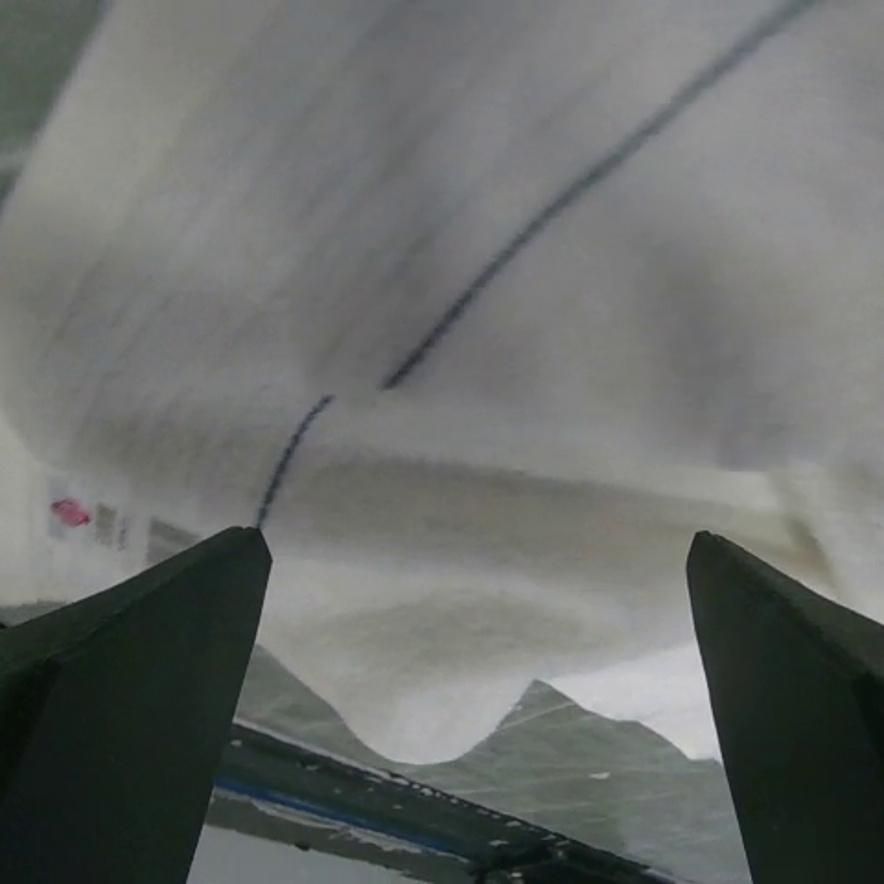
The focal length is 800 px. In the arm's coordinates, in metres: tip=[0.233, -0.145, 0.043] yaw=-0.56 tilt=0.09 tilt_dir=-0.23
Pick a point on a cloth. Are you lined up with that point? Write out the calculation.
Cloth: at (477, 290)
Spot straight below the gripper: (465, 381)
Offset right in the image ≈ 0.004 m
Offset up in the image ≈ 0.026 m
Image right, in the arm's axes = (cos(yaw), sin(yaw)) = (cos(-0.56), sin(-0.56)) = (0.847, -0.531)
Image up, in the arm's axes = (-sin(yaw), cos(yaw)) = (0.531, 0.847)
Move = offset right × image right + offset up × image up = 0.004 × (0.847, -0.531) + 0.026 × (0.531, 0.847) = (0.017, 0.020) m
New position = tip + move = (0.233, -0.145) + (0.017, 0.020) = (0.250, -0.125) m
Length of the move = √(0.017² + 0.020²) = 0.026 m
Lined up (within 0.02 m)? 0.026 ≥ 0.02, so no
